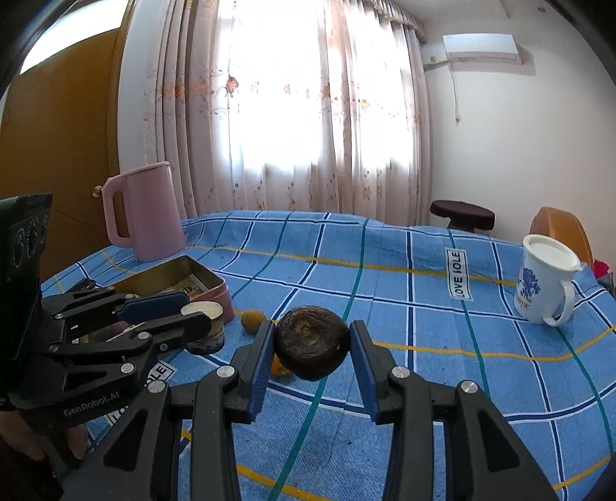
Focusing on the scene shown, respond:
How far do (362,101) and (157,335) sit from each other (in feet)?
5.958

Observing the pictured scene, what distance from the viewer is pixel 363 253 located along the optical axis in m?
0.374

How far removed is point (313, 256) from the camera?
39.6cm

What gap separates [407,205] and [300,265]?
1930 millimetres

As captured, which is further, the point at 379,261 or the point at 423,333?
the point at 379,261

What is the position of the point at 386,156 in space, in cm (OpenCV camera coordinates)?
(63.1, -90.0, 174.3)

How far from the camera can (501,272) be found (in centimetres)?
28.2

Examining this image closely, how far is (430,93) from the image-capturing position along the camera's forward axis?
5.736 feet

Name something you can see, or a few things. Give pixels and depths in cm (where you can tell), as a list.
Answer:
- dark stool [462, 214]: 158.1 cm
- white lidded mug [546, 283]
- pink jug [144, 212]: 41.3 cm
- dark brown round fruit [312, 343]: 10.9 cm
- small tan fruit [252, 320]: 23.6 cm

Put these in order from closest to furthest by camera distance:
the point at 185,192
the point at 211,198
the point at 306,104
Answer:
the point at 185,192, the point at 211,198, the point at 306,104

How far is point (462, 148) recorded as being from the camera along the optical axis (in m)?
1.777

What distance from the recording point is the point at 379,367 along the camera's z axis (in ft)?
0.262

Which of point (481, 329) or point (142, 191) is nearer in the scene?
point (481, 329)

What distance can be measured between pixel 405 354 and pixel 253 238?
0.357 meters

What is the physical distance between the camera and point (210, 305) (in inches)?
6.43

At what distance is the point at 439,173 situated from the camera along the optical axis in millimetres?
2063

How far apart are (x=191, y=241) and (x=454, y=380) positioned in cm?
58.2

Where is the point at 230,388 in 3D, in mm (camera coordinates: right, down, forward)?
(-28, 43, 71)
